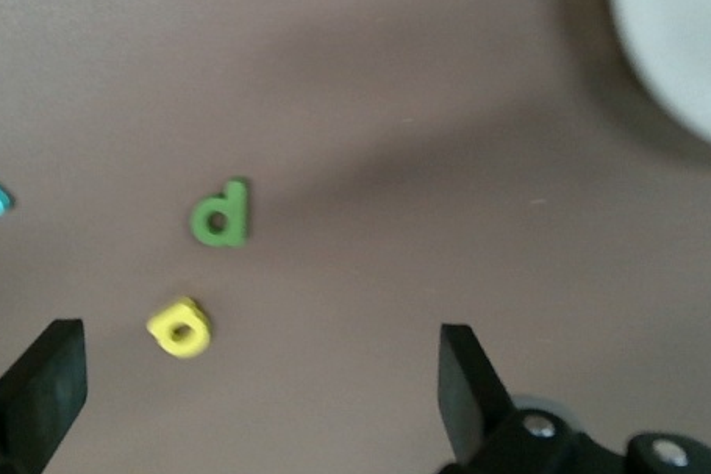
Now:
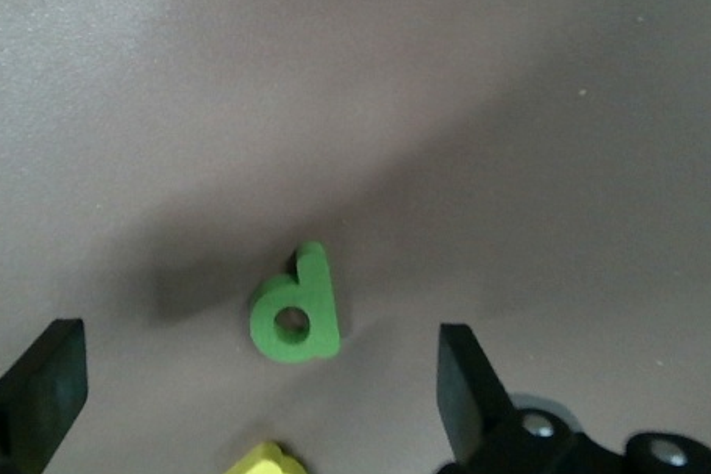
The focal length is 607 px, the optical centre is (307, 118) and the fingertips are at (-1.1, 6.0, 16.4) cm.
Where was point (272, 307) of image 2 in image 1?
[206, 209]
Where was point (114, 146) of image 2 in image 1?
[133, 97]
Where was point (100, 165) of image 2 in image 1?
[122, 107]
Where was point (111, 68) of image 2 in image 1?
[143, 51]
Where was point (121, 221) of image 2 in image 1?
[127, 142]
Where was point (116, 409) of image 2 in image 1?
[97, 258]
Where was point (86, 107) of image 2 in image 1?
[123, 71]
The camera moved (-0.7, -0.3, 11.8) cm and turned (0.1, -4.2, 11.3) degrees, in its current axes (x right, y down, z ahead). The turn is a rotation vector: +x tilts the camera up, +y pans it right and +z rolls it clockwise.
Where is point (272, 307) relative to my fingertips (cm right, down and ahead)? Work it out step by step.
Match in image 1: (206, 209)
Lens distortion: small
Corrected for the turn = (206, 209) rotated by (-0.1, 4.2, -11.3) degrees = (271, 223)
Disparity in y = 223 - 307 = -84 px
Pixels from centre = 223 - 118 = 105 px
Depth = (focal length * move down - pixels from centre * move ahead) / disparity = (607 * (-0.3) - 105 * 11.8) / (-84) = (-182.1 - 1239) / (-84) = -1421.1 / (-84) = 16.9 cm
Right of the camera = (x - centre x) * depth / focal length = (272 - 307) * 16.9 / 607 = -1.0 cm
Down from the camera = (y - centre y) * depth / focal length = (307 - 118) * 16.9 / 607 = 5.3 cm
Offset = (right, down, depth) - fingertips = (-1.0, 5.3, 16.9) - (-1.1, 6.0, 16.4) = (0.1, -0.7, 0.5) cm
Would closing now pinch that exact spot? maybe
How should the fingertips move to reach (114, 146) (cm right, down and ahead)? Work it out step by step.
Match in image 1: (133, 97)
Lens distortion: small
Corrected for the turn = (133, 97) rotated by (-0.1, 4.2, -11.3) degrees = (179, 128)
Disparity in x = 179 - 114 = 65 px
Pixels from centre = 179 - 307 = -128 px
Depth = (focal length * move right - pixels from centre * move ahead) / disparity = (607 * (-0.7) - (-128) * 11.8) / 65 = (-424.9 - (-1510.4)) / 65 = 1085.5 / 65 = 16.7 cm
Right of the camera = (x - centre x) * depth / focal length = (114 - 307) * 16.7 / 607 = -5.3 cm
Down from the camera = (y - centre y) * depth / focal length = (146 - 118) * 16.7 / 607 = 0.8 cm
Offset = (right, down, depth) - fingertips = (-5.3, 0.8, 16.7) - (-1.1, 6.0, 16.4) = (-4.2, -5.2, 0.3) cm
Would closing now pinch that exact spot? no
